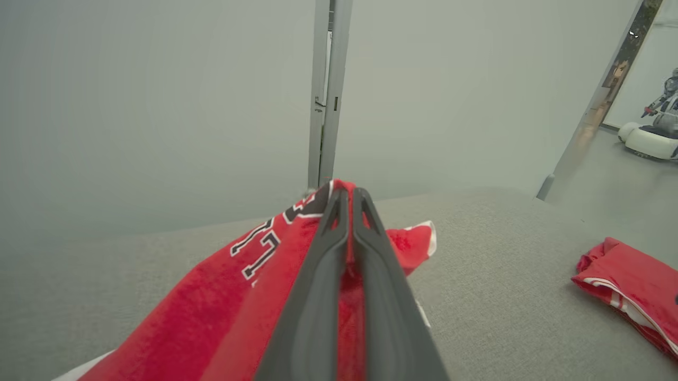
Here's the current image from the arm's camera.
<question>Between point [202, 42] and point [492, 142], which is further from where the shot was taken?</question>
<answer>point [492, 142]</answer>
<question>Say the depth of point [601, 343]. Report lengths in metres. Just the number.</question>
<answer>0.276</answer>
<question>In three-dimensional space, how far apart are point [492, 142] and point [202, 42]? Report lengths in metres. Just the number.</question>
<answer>0.921</answer>
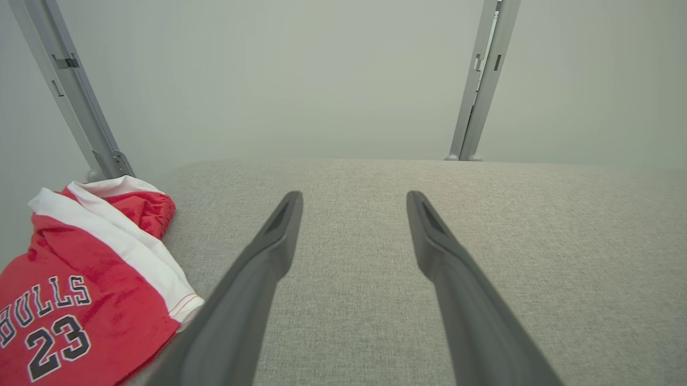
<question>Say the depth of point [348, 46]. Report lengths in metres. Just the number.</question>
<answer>0.597</answer>
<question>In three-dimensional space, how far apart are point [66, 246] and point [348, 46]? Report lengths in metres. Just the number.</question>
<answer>0.590</answer>
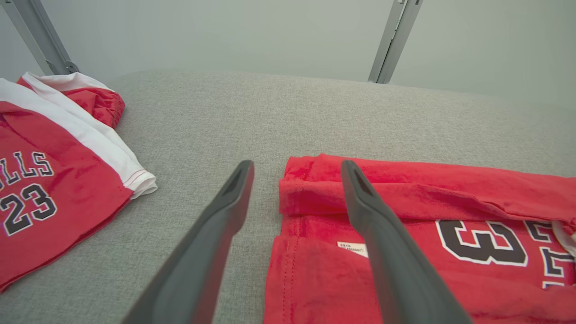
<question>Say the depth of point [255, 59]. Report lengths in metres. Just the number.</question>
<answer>0.673</answer>
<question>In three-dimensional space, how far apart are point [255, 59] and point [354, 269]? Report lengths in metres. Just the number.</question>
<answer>0.660</answer>
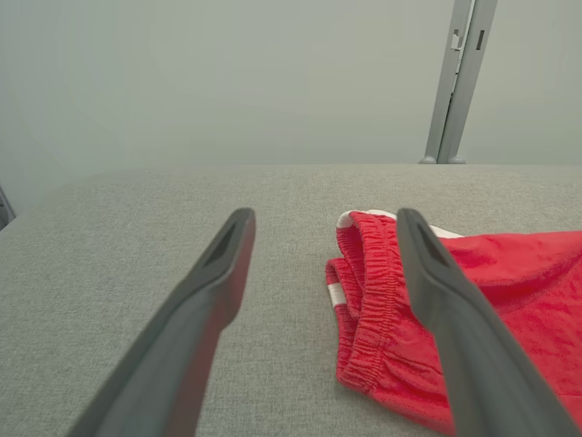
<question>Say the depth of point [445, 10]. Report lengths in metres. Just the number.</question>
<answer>0.601</answer>
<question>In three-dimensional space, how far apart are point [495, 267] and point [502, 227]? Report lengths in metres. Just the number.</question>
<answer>0.132</answer>
